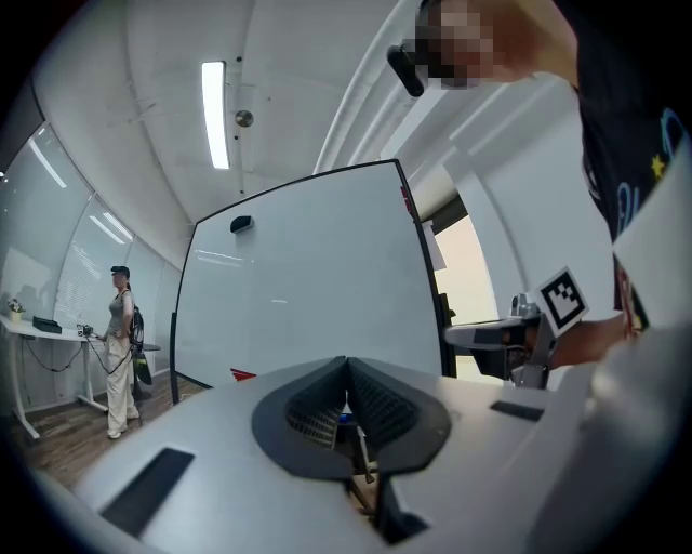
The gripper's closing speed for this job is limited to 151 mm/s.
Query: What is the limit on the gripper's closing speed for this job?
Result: 151 mm/s
Query: Is it pixel (298, 360) or pixel (250, 168) that's farther from the camera? Reply in plain English.
Result: Farther: pixel (250, 168)
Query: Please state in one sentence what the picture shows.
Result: The picture shows a gripper in the foreground of an office-like room with a large whiteboard and two people.
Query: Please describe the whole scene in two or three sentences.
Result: A wide-angle view shows a bright indoor room with a large whiteboard standing behind a dark gripper with ridged inner surfaces. A person in a cap, a grey top and light trousers stands near a white table on the left. On the right, another person in dark patterned clothing is close to the camera, beside a device bearing a square black-and-white marker.
Query: Depth to pixel (337, 193), please. Reply in plain English.
Result: Roughly 59.6cm from the viewpoint.
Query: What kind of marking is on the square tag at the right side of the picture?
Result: A blocky black-and-white pattern
Query: How far away from the viewer does the whiteboard at (315, 282) sit? Reply in plain English.
Result: 51.3cm.
Query: closer one? pixel (416, 364) / pixel (275, 342)
Reply in plain English.
Result: The closer one is pixel (416, 364).
